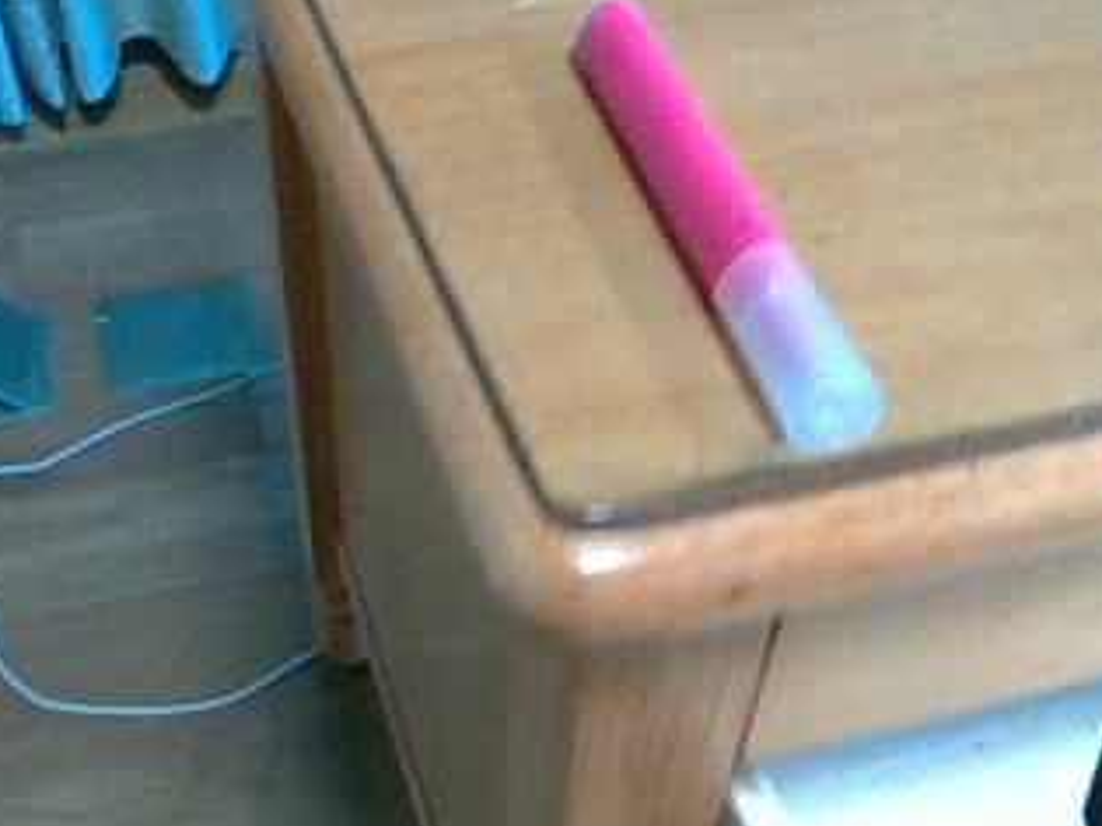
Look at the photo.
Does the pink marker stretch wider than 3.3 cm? No
